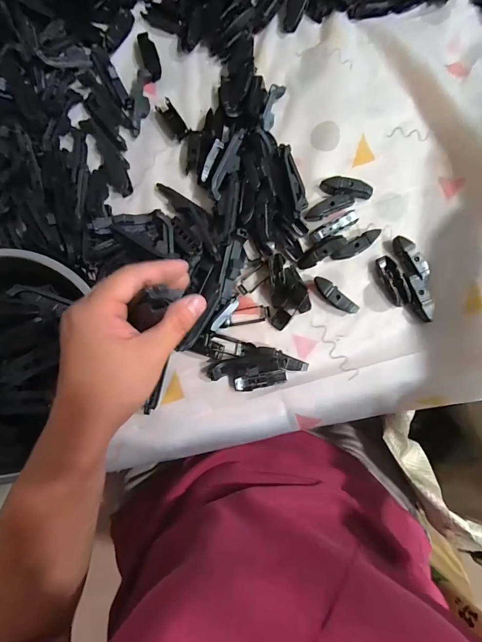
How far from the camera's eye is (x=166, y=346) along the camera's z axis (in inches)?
8.10

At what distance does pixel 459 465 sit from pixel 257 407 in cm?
49.5

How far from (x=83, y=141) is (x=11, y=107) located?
0.073m

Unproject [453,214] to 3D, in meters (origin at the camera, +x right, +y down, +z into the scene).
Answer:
(0.220, -0.111, 0.337)

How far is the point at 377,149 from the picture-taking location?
1.156ft

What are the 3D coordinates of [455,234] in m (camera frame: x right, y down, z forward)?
(0.221, -0.089, 0.336)

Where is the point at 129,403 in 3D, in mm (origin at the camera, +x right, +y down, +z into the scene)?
(-68, 50, 199)

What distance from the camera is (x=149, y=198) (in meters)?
0.363

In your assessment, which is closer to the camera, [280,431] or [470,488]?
[280,431]

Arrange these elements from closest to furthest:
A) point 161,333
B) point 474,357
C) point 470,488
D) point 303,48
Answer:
point 161,333
point 474,357
point 303,48
point 470,488

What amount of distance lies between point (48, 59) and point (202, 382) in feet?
1.254

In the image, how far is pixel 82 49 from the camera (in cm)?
36.4

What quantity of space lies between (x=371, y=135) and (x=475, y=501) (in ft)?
1.901

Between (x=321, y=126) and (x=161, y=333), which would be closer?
(x=161, y=333)

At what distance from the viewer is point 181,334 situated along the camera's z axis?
21.3 centimetres

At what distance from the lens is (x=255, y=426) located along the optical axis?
0.335 meters

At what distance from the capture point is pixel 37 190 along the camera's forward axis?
1.117 ft

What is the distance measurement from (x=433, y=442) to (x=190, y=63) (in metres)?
0.749

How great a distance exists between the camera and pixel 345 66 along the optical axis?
0.353 m

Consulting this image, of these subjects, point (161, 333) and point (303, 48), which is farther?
point (303, 48)

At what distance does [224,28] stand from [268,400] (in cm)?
39.7

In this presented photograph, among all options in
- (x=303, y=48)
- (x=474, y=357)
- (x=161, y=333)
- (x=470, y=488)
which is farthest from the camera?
(x=470, y=488)

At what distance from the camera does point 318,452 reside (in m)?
0.369
